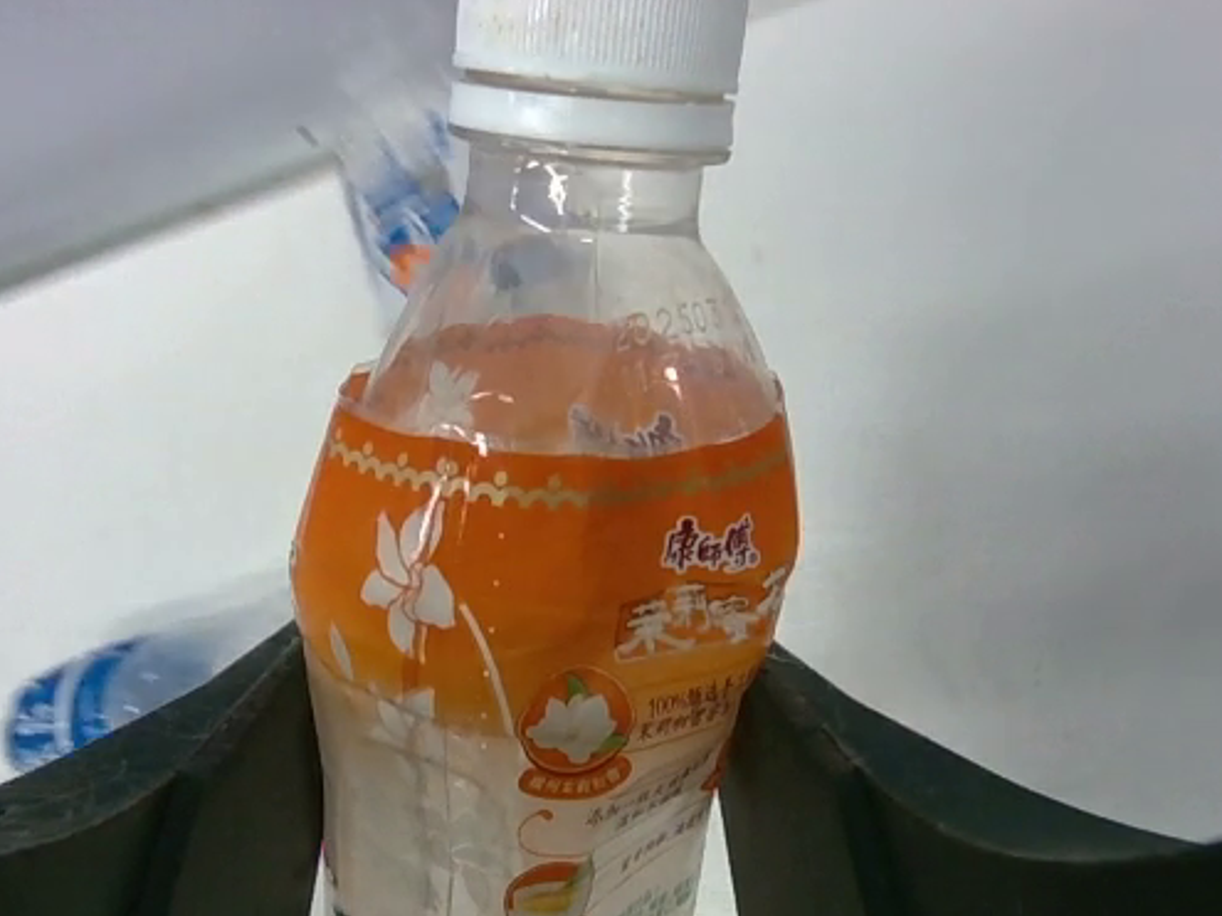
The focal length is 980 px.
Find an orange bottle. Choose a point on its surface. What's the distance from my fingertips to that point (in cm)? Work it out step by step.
Where the fingertips would meet: at (523, 640), depth ≈ 14.9 cm
Orange bottle: at (544, 645), depth ≈ 9.6 cm
Ahead = object depth - fingertip depth = 9.6 - 14.9 = -5.3 cm
Right of the fingertips ≈ 0.3 cm
Down from the fingertips ≈ -0.6 cm
Total distance = √(ahead² + right² + down²) = √((-5.3)² + 0.3² + (-0.6)²) = 5.3 cm
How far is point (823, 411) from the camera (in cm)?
34.5
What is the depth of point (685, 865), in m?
0.126
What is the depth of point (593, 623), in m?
0.096
